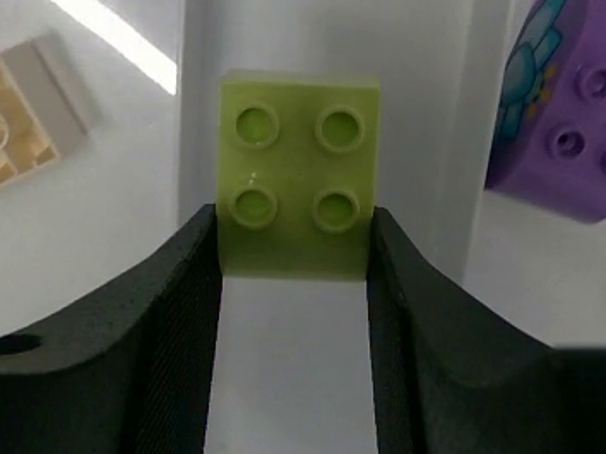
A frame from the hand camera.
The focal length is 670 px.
Prompt: If the lime-green lego seen at (297, 134) is struck on the side facing toward the purple brick seen at (601, 65), which way does it get knocked from the camera's view, right or left?
Response: left

Prompt: If the image were rotated a full 360 degrees, which side would the purple brick seen at (601, 65) be on, left or right?
Response: right

